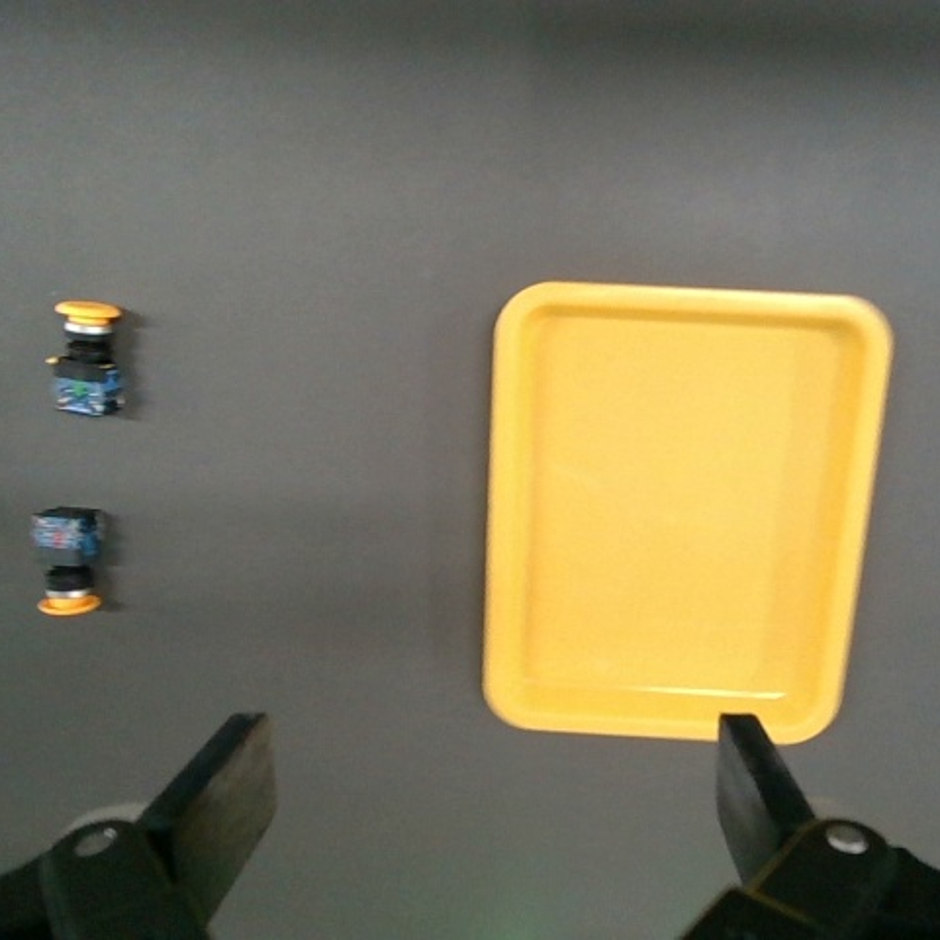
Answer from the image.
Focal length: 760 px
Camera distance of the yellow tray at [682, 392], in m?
Around 0.54 meters.

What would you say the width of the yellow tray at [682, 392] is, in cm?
Looks like 27 centimeters.

